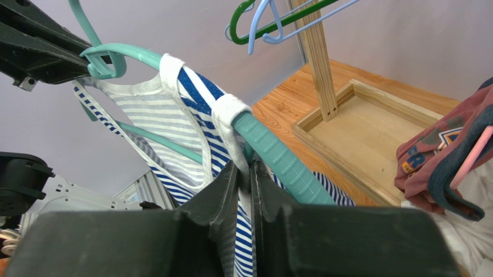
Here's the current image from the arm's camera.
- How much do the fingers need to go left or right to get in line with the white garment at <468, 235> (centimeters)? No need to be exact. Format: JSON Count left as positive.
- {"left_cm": -35}
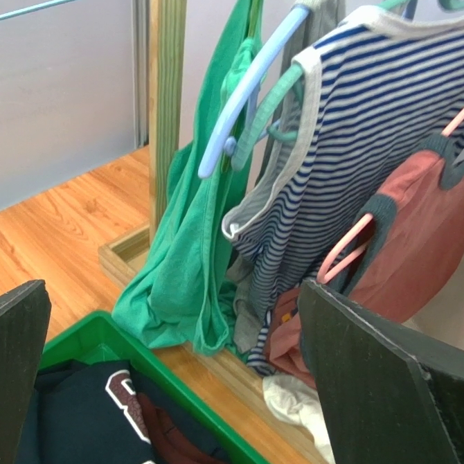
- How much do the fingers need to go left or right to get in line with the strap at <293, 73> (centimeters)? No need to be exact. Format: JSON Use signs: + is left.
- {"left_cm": -8}
